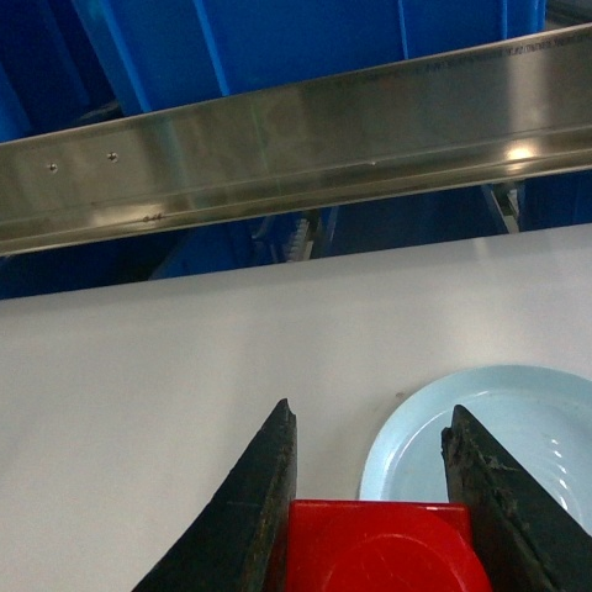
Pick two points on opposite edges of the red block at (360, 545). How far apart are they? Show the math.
Physical size ≈ 2.8 cm
Opposite edges: (287, 545), (471, 545)
Size in pixels = 471 - 287 = 184 px
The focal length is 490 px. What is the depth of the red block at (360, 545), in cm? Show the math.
Depth = focal length · physical size / size in pixels = 490 · 2.8 / 184 = 7.5 cm
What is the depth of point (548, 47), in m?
0.32
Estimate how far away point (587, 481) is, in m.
0.28
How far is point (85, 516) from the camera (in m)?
0.34
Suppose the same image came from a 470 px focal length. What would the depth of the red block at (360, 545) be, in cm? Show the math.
Depth = focal length · physical size / size in pixels = 470 · 2.8 / 184 = 7.2 cm
